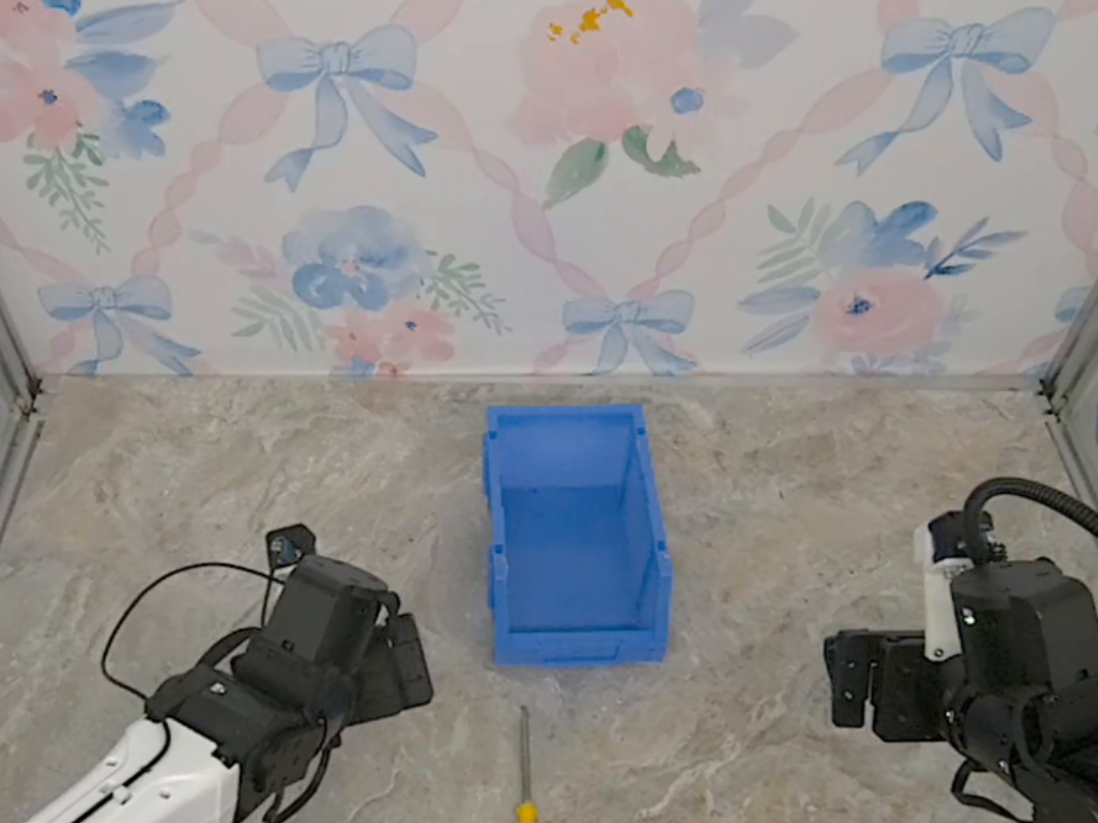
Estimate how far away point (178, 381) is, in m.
1.230
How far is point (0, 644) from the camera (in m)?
1.019
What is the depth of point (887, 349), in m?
1.233
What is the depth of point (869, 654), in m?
0.703
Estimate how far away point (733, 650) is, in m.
1.015
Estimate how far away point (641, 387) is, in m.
1.228
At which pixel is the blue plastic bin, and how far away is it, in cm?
(549, 489), 112.7 cm
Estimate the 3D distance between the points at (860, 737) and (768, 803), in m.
0.107
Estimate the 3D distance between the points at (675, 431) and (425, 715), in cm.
43.0
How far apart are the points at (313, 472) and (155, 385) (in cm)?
23.0
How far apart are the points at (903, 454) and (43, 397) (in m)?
0.958
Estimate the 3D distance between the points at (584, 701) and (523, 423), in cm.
26.8
